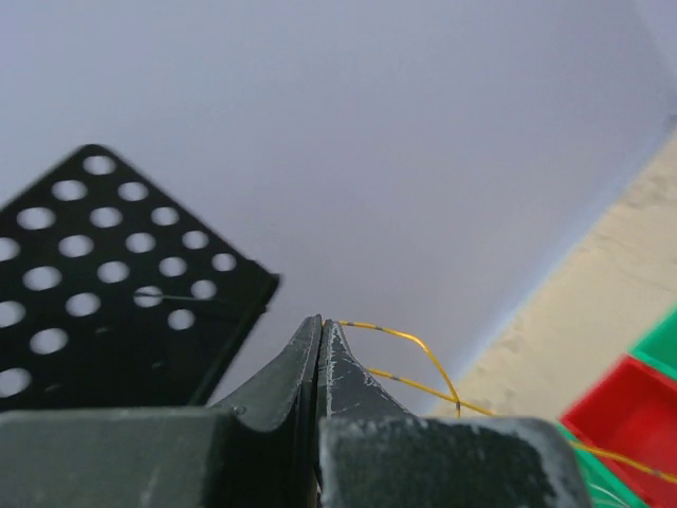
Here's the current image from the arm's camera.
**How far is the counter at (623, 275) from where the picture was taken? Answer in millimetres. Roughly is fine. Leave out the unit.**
671

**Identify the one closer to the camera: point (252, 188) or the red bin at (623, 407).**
red bin at (623, 407)

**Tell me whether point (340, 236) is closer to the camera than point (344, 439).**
no

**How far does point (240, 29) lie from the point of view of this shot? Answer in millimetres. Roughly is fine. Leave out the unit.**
580

